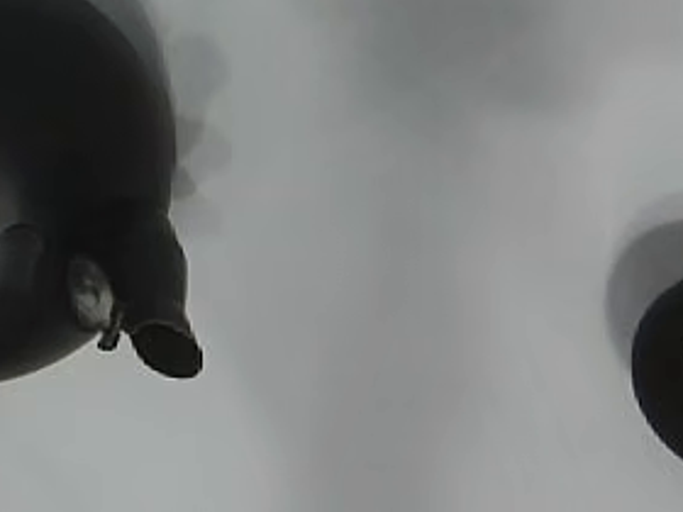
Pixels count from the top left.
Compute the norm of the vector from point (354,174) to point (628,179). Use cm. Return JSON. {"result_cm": 8.4}
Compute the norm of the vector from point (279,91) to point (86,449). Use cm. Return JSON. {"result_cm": 15.4}
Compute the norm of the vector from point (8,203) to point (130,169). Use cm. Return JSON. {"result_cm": 4.0}
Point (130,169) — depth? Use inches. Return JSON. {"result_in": 13.7}
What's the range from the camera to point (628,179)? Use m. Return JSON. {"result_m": 0.338}
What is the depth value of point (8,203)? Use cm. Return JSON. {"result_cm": 32.0}
